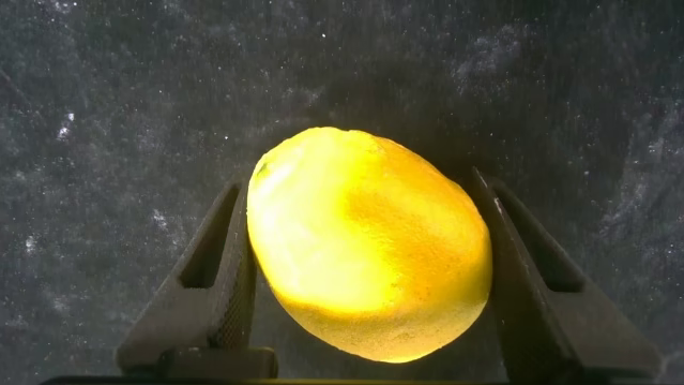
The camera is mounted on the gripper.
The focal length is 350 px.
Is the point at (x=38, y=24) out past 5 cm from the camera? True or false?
true
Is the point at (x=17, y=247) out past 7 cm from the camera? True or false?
true
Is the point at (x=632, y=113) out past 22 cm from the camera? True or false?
false
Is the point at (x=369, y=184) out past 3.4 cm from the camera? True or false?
true
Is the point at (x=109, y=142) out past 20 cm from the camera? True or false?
false
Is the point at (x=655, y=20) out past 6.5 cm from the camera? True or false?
true
